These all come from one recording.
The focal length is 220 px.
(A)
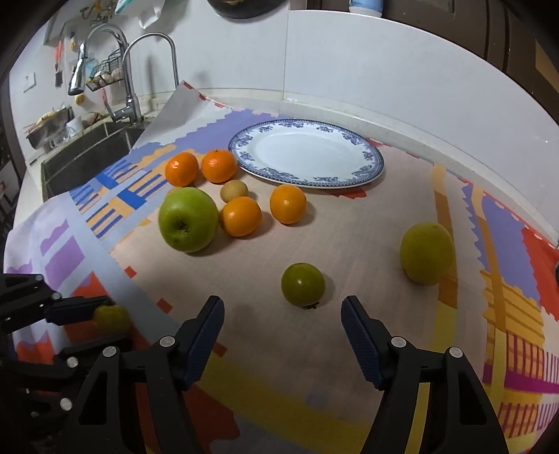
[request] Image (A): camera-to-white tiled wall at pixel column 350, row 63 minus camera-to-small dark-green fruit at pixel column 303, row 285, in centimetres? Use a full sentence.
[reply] Taking the small dark-green fruit at pixel column 303, row 285 as the reference, the white tiled wall at pixel column 350, row 63 is farther away by 13.2 cm.
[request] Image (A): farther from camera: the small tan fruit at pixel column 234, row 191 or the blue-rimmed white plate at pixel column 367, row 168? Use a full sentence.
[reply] Between the small tan fruit at pixel column 234, row 191 and the blue-rimmed white plate at pixel column 367, row 168, the object deeper in the scene is the blue-rimmed white plate.
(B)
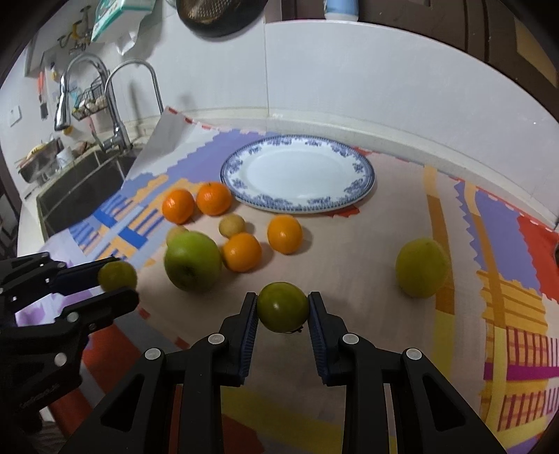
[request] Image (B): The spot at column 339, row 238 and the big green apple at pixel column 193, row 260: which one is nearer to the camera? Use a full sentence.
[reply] For the spot at column 339, row 238 versus the big green apple at pixel column 193, row 260, closer to the camera is the big green apple at pixel column 193, row 260.
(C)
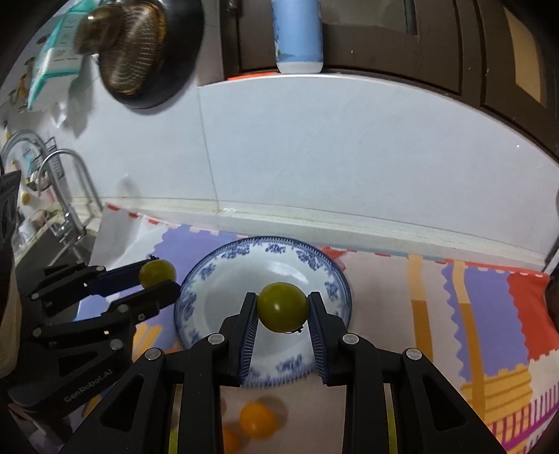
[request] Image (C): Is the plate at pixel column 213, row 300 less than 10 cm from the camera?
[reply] no
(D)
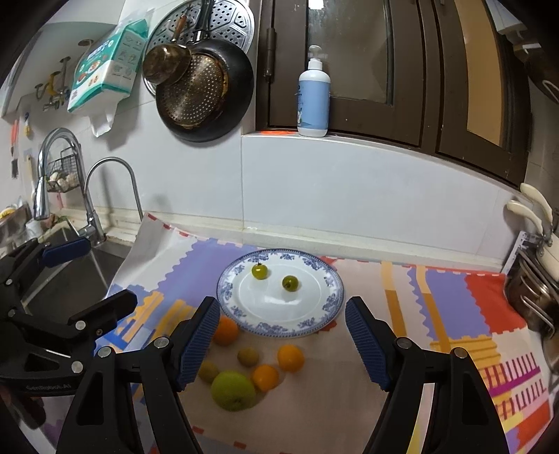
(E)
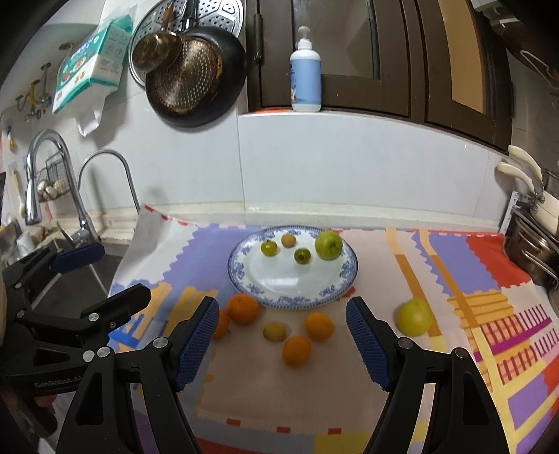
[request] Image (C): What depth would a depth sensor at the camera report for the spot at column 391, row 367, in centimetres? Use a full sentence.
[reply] Seen from the camera, the spot at column 391, row 367 lies at a depth of 6.0 cm.
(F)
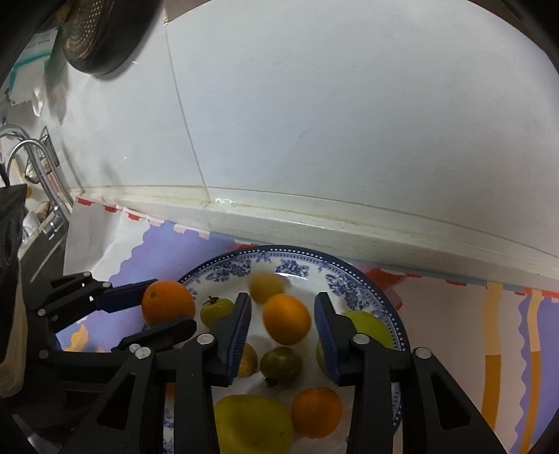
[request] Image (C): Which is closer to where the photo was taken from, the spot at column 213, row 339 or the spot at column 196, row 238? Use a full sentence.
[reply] Comparing how far the spot at column 213, row 339 and the spot at column 196, row 238 are from the camera, the nearer is the spot at column 213, row 339.
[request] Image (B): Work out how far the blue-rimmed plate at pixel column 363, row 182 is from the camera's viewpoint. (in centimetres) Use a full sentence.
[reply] The camera sees the blue-rimmed plate at pixel column 363, row 182 at a depth of 26.0 cm.
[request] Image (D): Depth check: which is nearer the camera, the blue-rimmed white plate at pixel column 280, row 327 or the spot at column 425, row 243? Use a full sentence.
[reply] Looking at the blue-rimmed white plate at pixel column 280, row 327 and the spot at column 425, row 243, the camera sits closer to the blue-rimmed white plate at pixel column 280, row 327.
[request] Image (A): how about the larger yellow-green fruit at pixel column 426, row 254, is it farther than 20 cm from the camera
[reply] no
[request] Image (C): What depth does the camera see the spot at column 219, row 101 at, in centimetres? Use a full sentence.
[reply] From where the picture was taken, the spot at column 219, row 101 is about 22.9 cm away.
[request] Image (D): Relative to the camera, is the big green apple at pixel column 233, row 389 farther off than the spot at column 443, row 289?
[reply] no
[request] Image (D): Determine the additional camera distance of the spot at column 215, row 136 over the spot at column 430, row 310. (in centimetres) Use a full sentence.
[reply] From the viewpoint, the spot at column 215, row 136 is farther than the spot at column 430, row 310 by approximately 5.7 cm.
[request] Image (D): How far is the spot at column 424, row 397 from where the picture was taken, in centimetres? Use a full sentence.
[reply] The camera's distance to the spot at column 424, row 397 comes out to 18.0 cm.
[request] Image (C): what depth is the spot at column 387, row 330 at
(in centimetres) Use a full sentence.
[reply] The distance from the camera to the spot at column 387, row 330 is 21.7 cm.
